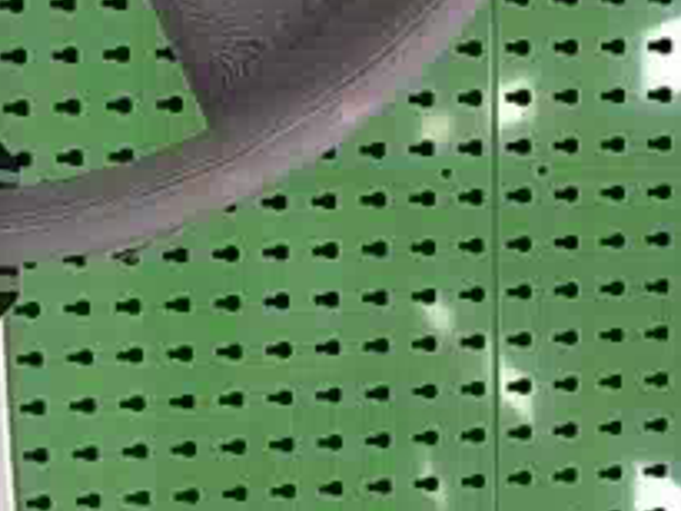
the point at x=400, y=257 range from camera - 73.1cm
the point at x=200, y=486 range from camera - 73.1cm
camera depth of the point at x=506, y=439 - 75.7cm
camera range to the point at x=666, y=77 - 74.2cm
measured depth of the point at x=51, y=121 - 68.2cm
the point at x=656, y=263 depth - 75.8cm
